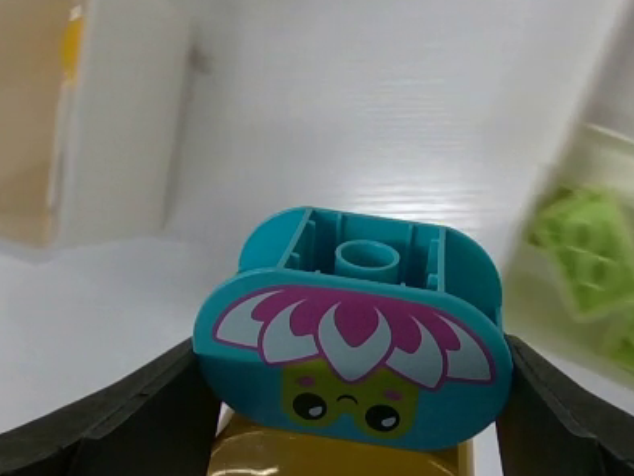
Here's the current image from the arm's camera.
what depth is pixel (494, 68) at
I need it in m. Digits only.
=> 0.303
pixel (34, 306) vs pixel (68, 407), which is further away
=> pixel (34, 306)
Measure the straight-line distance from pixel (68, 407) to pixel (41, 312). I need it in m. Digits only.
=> 0.333
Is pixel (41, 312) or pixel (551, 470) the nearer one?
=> pixel (551, 470)
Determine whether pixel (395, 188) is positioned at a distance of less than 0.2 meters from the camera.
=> No.
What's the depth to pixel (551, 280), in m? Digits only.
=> 0.288
